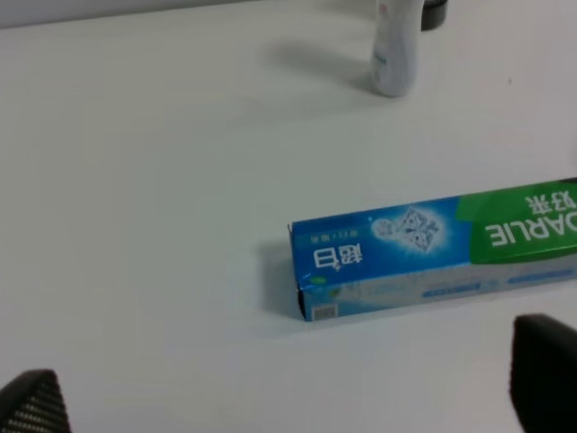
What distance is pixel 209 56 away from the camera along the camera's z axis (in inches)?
23.66

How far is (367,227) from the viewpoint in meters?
0.388

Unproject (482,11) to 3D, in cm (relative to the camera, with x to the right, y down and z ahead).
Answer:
(20.5, -21.8, 62.1)

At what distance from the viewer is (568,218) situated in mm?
379

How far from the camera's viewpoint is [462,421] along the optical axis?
13.66 inches

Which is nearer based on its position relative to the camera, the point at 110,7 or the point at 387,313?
the point at 387,313

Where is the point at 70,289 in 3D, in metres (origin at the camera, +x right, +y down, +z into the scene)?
(-0.158, 0.053, 0.427)

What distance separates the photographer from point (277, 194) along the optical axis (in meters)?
0.472

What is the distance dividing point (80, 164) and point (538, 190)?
0.368 meters

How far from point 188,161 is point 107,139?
0.083 m

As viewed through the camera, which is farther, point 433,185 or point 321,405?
point 433,185

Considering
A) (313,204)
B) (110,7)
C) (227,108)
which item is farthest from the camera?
(110,7)

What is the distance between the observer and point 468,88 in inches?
21.34

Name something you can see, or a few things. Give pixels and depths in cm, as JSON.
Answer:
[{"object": "toothpaste box", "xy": [441, 259], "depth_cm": 36.8}]

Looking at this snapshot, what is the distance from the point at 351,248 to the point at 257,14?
1.206ft

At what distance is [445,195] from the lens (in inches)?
18.09

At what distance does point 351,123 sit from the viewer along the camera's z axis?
0.521 m

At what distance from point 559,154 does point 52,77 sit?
0.481m
